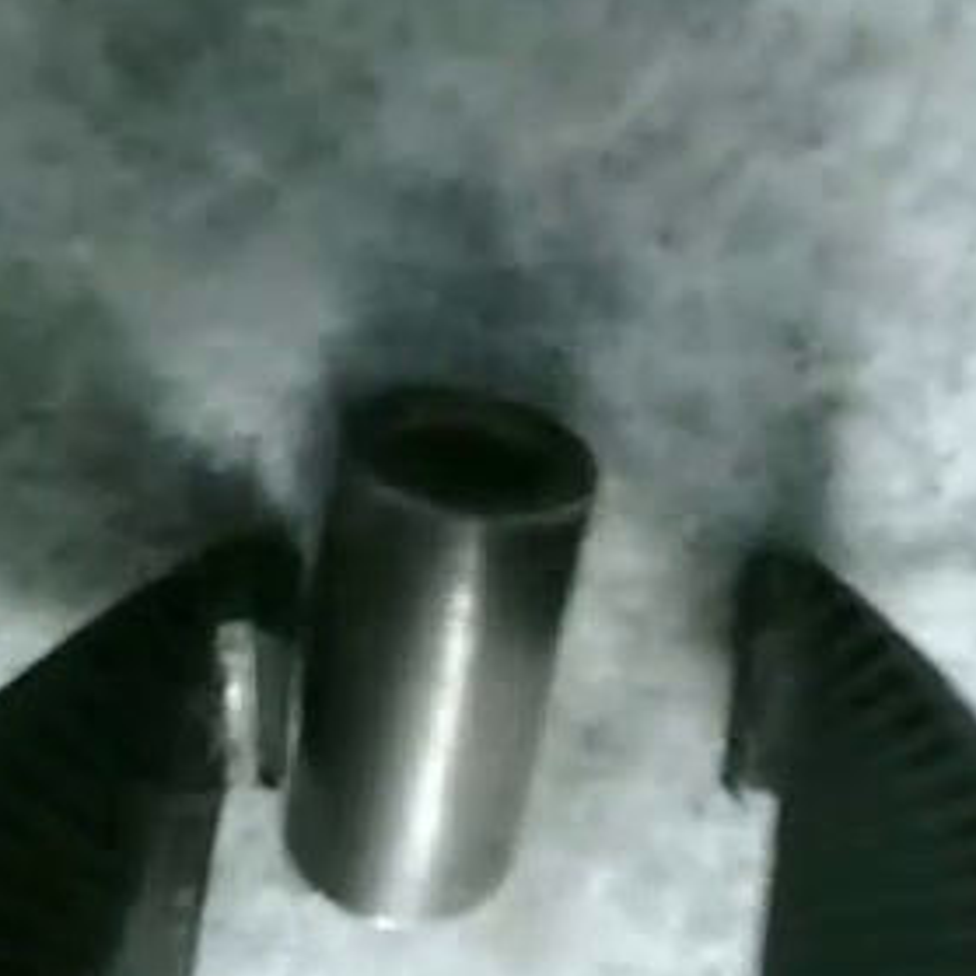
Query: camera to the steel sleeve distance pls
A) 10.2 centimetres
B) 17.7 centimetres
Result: A) 10.2 centimetres
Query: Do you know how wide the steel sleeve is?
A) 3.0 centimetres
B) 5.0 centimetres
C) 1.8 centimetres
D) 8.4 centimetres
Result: C) 1.8 centimetres
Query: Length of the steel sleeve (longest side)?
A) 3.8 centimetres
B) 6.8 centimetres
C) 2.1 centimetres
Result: A) 3.8 centimetres
